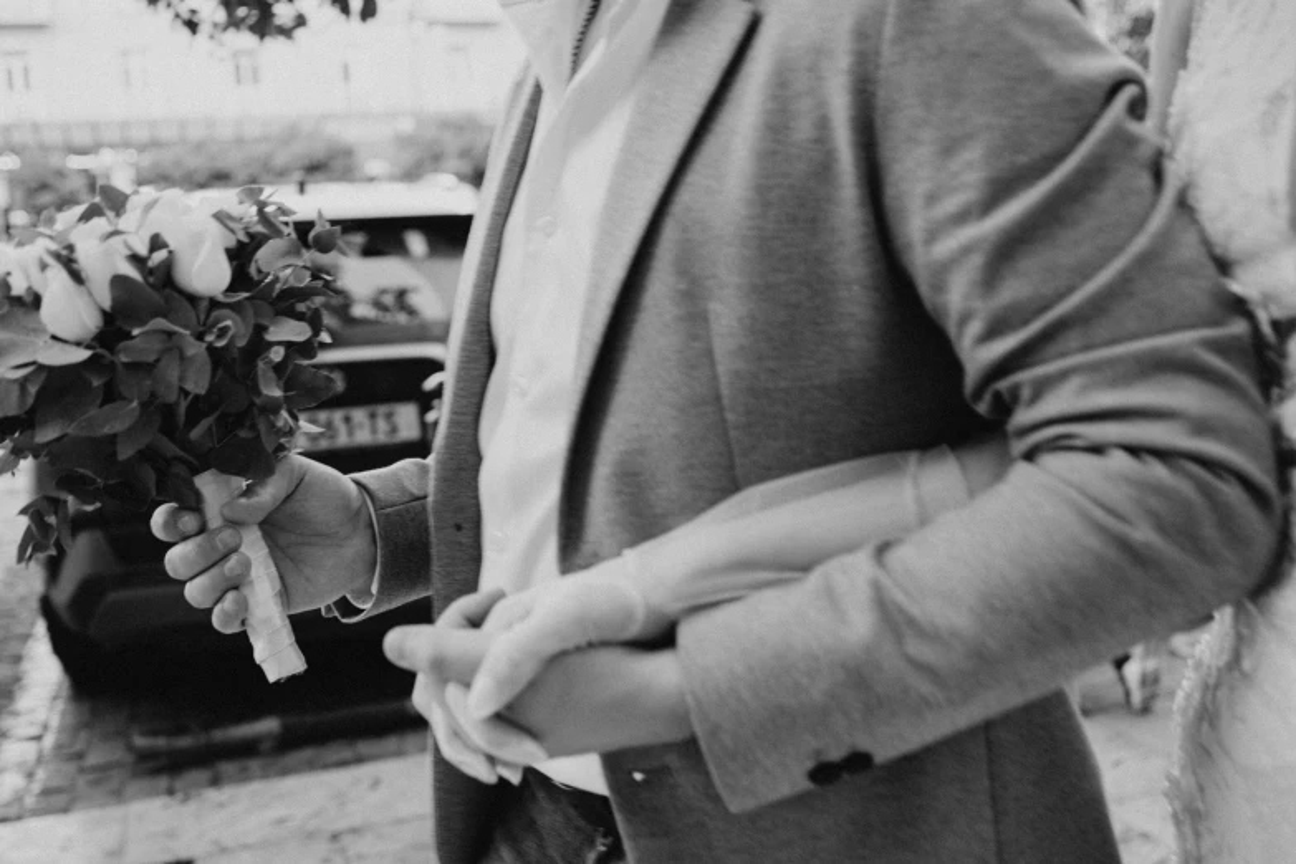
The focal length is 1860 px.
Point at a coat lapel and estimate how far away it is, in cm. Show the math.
Pixel: (472, 364)
Edges: (437, 608), (527, 81)
Size in pixels = √((527 − 437)² + (608 − 81)²) = 535 px
Physical size ≈ 32.1 cm
Depth = focal length × physical size ÷ size in pixels = 1860 × 32.1 ÷ 535 = 111.6 cm
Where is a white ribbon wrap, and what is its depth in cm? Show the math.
Pixel: (255, 585)
Edges: (214, 470), (288, 676)
Size in pixels = √((288 − 214)² + (676 − 470)²) = 219 px
Physical size ≈ 13.8 cm
Depth = focal length × physical size ÷ size in pixels = 1860 × 13.8 ÷ 219 = 117.2 cm
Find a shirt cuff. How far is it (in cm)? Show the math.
Pixel: (360, 596)
Edges: (348, 621), (368, 490)
Size in pixels = √((368 − 348)² + (621 − 490)²) = 133 px
Physical size ≈ 9.0 cm
Depth = focal length × physical size ÷ size in pixels = 1860 × 9.0 ÷ 133 = 125.9 cm
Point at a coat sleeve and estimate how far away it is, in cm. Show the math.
Pixel: (396, 538)
Edges: (383, 611), (409, 459)
Size in pixels = √((409 − 383)² + (611 − 459)²) = 154 px
Physical size ≈ 10.2 cm
Depth = focal length × physical size ÷ size in pixels = 1860 × 10.2 ÷ 154 = 123.2 cm
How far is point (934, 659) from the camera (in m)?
0.86
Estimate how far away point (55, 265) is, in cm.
108.7
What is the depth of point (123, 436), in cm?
109.9
